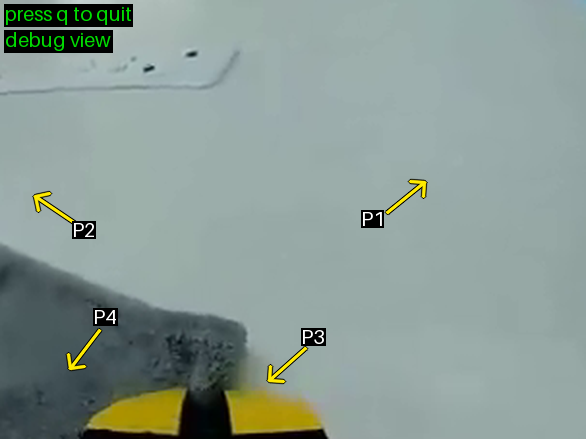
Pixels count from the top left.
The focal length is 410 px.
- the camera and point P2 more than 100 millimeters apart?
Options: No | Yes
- Yes
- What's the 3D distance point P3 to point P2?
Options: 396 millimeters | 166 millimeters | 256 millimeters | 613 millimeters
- 166 millimeters
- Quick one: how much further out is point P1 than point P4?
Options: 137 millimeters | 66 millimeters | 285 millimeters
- 66 millimeters
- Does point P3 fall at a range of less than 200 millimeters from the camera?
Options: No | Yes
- Yes
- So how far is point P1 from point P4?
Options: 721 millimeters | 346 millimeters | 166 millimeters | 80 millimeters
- 166 millimeters
